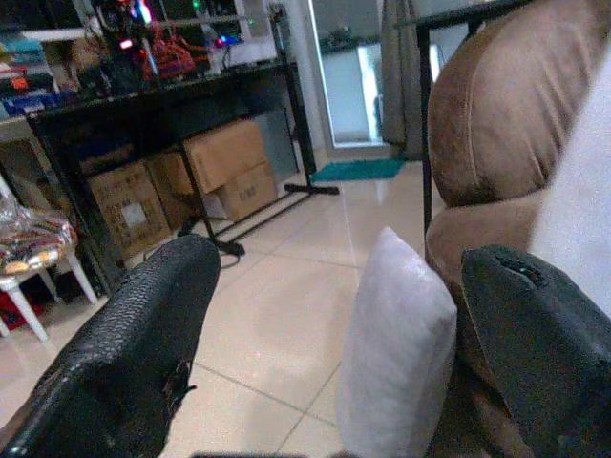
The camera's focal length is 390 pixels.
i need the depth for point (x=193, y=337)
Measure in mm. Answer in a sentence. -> The distance between the lens and point (x=193, y=337) is 80 mm.
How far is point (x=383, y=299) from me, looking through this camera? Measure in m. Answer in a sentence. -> The depth of point (x=383, y=299) is 0.570 m.
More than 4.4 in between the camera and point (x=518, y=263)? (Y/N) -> N
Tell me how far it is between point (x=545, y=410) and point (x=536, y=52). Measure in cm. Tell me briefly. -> Straight-line distance, point (x=545, y=410) to point (x=536, y=52): 80.4 cm.
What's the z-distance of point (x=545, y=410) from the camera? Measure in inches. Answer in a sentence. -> The camera sees point (x=545, y=410) at a depth of 2.7 in.
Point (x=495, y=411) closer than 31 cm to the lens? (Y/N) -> N
